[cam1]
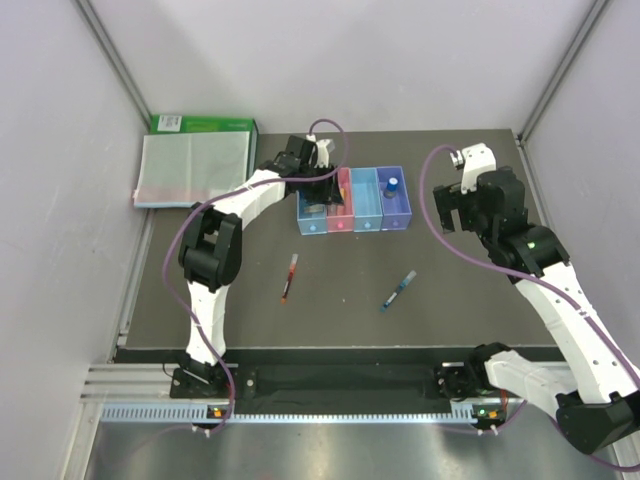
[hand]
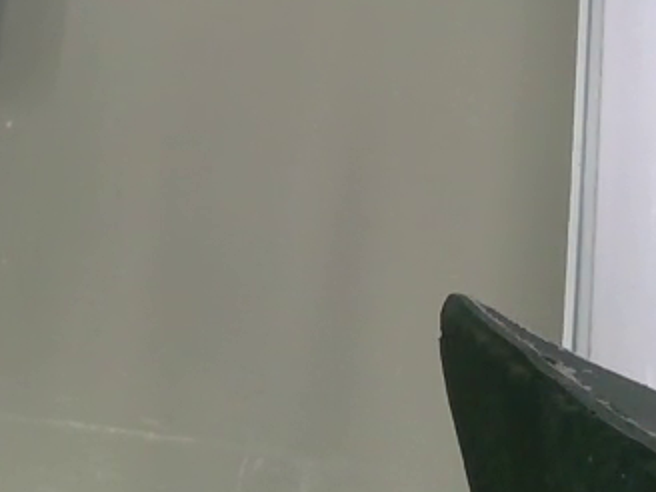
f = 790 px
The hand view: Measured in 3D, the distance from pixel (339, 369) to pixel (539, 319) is 13.9 centimetres.
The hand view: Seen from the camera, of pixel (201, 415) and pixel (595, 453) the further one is pixel (201, 415).
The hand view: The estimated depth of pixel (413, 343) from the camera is 46.8 centimetres.
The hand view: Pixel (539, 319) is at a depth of 50.7 centimetres.
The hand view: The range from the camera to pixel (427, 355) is 47.1 centimetres.
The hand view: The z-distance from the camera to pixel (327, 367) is 44.4 centimetres.
